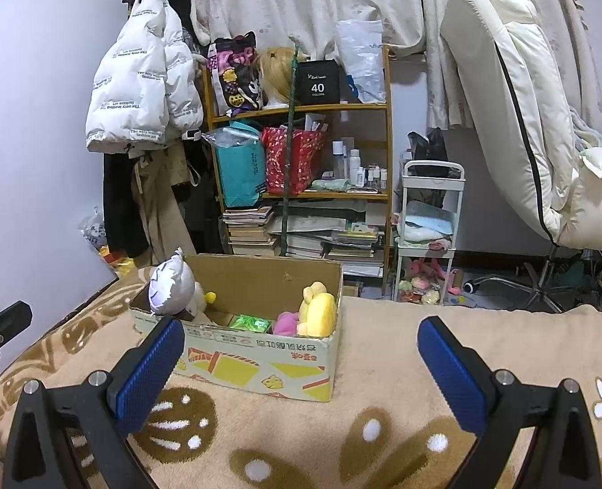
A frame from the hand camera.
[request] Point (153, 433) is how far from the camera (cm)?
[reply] 23.7 cm
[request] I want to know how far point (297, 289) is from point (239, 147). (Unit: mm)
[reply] 720 mm
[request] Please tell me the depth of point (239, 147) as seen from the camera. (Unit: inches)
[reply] 37.0 in
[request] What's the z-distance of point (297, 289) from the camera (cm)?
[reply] 38.9 cm
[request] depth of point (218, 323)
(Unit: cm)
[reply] 41.5 cm
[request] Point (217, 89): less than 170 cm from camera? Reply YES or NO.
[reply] YES
